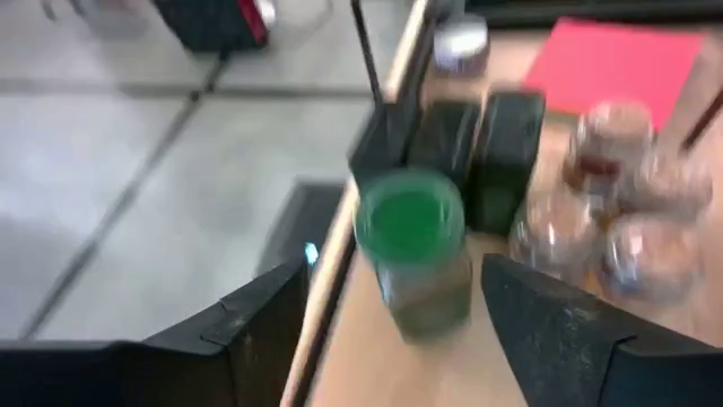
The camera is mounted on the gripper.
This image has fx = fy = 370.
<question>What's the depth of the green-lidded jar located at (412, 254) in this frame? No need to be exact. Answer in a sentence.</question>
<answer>The green-lidded jar located at (412, 254) sits about 13 cm away.</answer>
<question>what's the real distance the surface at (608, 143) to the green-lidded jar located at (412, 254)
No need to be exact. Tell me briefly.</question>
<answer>Just about 15 cm.</answer>
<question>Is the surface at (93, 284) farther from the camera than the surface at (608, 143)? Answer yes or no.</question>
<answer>Yes.</answer>
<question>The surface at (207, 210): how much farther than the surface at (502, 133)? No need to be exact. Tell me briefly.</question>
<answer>133 cm.</answer>
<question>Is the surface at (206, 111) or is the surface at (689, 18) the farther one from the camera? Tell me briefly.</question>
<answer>The surface at (206, 111).</answer>
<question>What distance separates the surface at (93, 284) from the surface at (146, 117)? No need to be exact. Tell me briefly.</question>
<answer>Best guess: 103 cm.</answer>
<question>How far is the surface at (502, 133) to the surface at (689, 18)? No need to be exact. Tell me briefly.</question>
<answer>Roughly 33 cm.</answer>
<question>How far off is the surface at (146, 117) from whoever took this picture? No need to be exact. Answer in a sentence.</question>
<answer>I'd estimate 206 cm.</answer>
